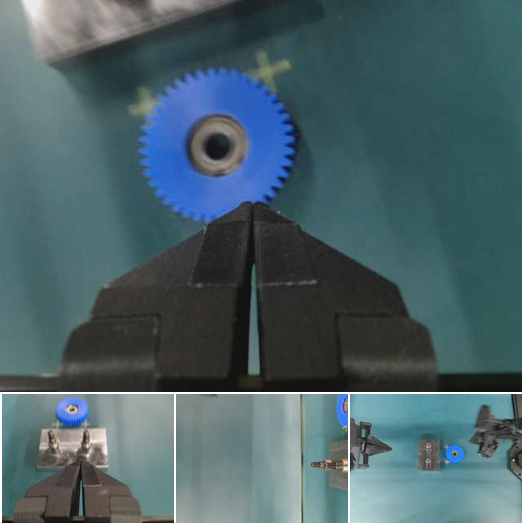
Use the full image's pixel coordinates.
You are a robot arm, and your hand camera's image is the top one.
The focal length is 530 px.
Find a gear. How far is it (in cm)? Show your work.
Location: (171, 155)
Edge pixels: (142, 166), (291, 117)
Size in pixels = sqrt((291 - 142)^2 + (166 - 117)^2) = 157 px
Real size ≈ 8.6 cm
Depth = focal length * real size / size in pixels = 530 * 8.6 / 157 = 29.0 cm
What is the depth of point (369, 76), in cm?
29.7
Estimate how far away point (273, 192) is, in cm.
28.2
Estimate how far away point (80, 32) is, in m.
0.290
